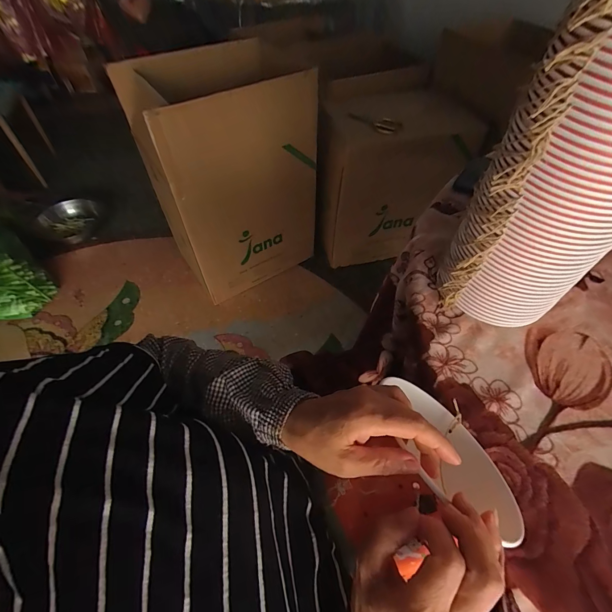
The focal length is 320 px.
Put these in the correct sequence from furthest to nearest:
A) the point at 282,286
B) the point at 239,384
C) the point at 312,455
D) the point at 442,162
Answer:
the point at 282,286, the point at 442,162, the point at 239,384, the point at 312,455

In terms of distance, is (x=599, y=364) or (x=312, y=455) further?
(x=599, y=364)

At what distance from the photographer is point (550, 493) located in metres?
0.337

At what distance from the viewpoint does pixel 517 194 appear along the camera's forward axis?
0.342m

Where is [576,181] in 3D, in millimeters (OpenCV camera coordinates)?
(270, -125, 319)

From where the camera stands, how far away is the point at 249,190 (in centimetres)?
116.7

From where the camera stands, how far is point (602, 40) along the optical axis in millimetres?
241

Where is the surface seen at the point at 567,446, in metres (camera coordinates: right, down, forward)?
(0.299, 0.161, 0.364)

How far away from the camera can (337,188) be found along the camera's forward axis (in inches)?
52.81

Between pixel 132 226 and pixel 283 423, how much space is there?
1.650 metres

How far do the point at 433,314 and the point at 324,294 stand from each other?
963 millimetres

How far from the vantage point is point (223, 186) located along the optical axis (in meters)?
1.112

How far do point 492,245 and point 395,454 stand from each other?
0.935 feet

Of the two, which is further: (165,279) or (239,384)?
(165,279)

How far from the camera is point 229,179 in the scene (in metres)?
1.107

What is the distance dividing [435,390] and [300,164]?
3.341 ft

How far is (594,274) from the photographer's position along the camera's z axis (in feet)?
1.716

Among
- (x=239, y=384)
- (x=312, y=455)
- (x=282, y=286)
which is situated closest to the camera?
(x=312, y=455)

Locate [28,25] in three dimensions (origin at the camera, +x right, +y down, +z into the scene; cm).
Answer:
(-139.0, -140.4, 159.7)

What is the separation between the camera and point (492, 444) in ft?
1.187

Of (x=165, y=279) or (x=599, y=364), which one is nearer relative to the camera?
(x=599, y=364)

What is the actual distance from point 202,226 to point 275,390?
1011 millimetres

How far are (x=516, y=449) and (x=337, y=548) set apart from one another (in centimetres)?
22.9
